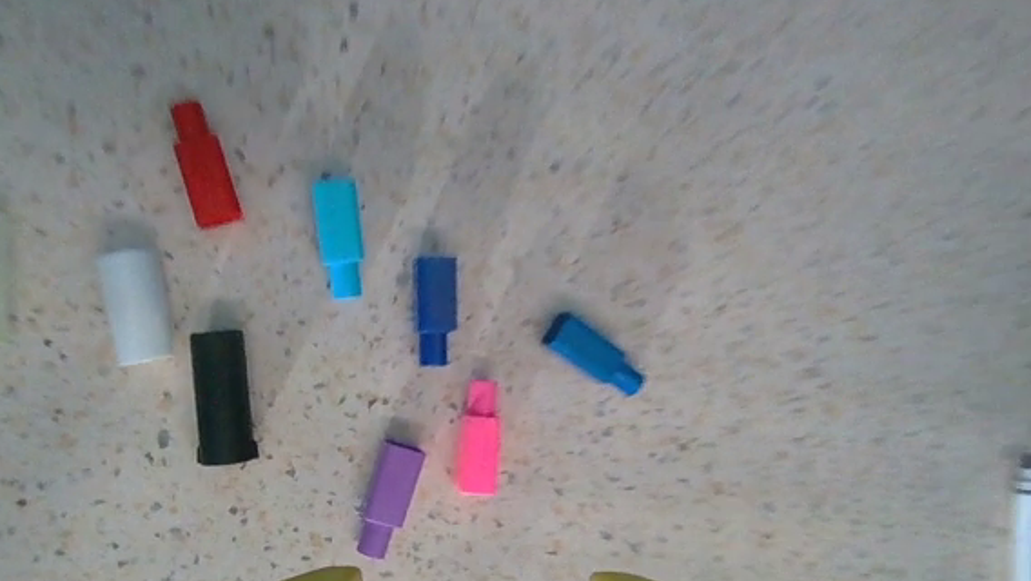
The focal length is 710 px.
To place the black cap at [216, 351] at the pink cap at [478, 451], which direction across the image would it travel, left or right?
a) left
b) right
b

Is the width of the black cap at [216, 351] over 33 millimetres?
a) Yes
b) No
b

camera fixed. does the blue cap at [333, 195] move left or right to get centred horizontally?
a) right
b) left
a

To head to the pink cap at [478, 451], should the black cap at [216, 351] move down or up in the image?
a) up
b) down
b

Say whether the pink cap at [478, 451] appears up or down from the blue cap at [333, 195] in the image.
a) up
b) down
b

